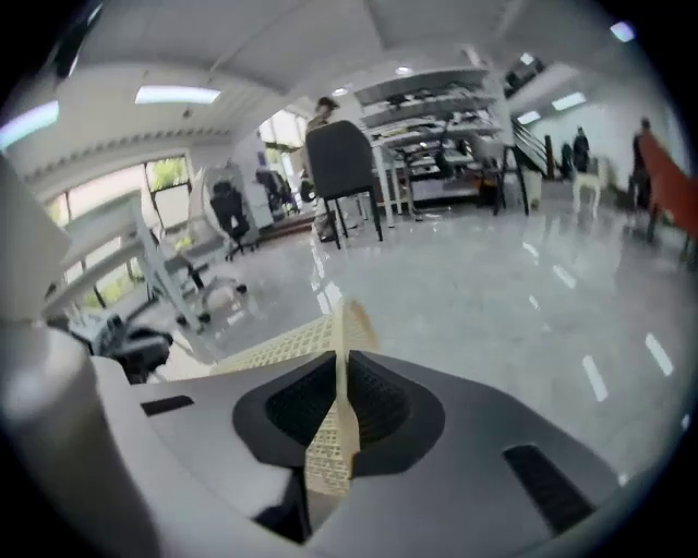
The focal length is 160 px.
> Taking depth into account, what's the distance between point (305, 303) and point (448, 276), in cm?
Approximately 61.7 cm.
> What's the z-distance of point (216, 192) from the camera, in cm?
200.8 cm or so.
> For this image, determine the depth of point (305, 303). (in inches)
Around 28.0 in.
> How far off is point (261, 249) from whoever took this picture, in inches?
100.9 in from the camera.
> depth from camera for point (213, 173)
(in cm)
Depth: 252.0 cm.
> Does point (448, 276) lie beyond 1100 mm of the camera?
no
